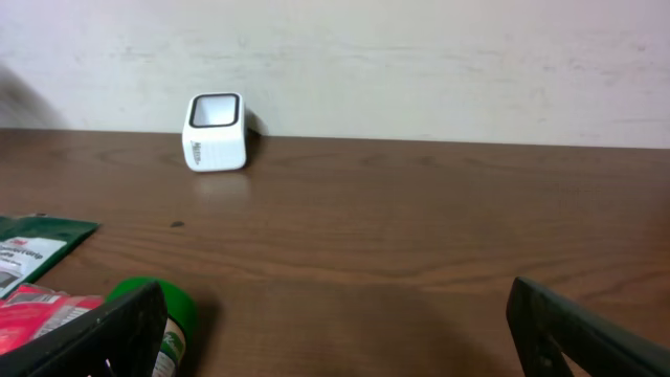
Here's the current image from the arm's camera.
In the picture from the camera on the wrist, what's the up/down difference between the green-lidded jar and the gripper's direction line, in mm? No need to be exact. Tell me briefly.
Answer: 108 mm down in the tool frame.
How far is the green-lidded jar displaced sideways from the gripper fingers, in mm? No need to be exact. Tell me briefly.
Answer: 105 mm left, roughly.
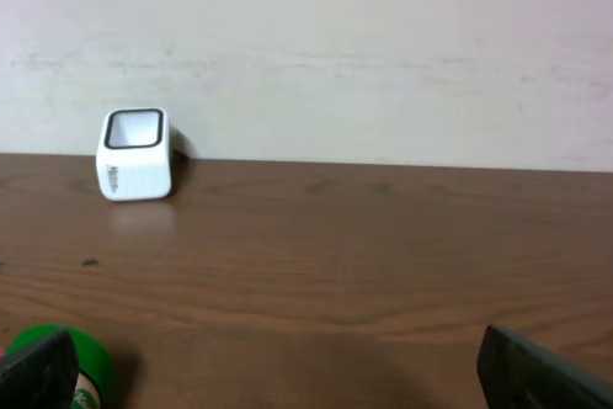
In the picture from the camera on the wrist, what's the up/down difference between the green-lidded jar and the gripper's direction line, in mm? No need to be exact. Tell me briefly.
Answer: 109 mm down in the tool frame.
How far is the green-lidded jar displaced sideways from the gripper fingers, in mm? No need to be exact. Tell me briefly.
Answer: 105 mm left, roughly.
